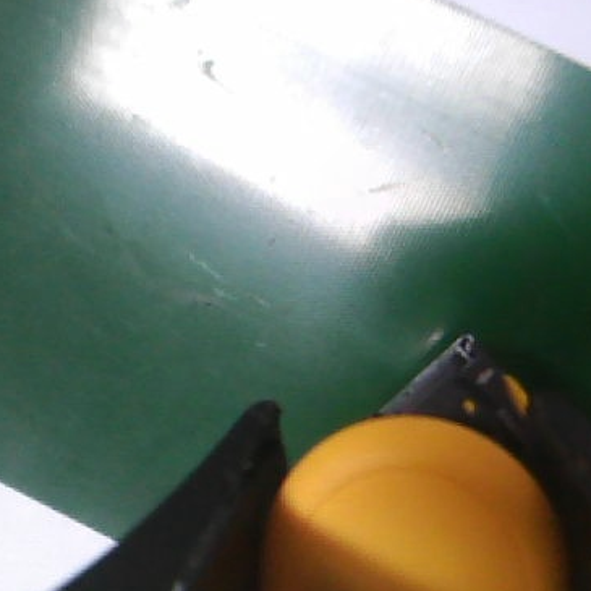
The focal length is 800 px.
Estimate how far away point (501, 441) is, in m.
0.107
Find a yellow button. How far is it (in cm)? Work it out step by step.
Pixel: (413, 538)
Edge pixels: (267, 533), (559, 533)
Size in pixels = 559 - 267 = 292 px
Physical size: about 3.3 cm
Distance from the camera = focal length * physical size / size in pixels = 800 * 3.3 / 292 = 9.0 cm
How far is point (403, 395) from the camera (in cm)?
11.8
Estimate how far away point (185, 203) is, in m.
0.189
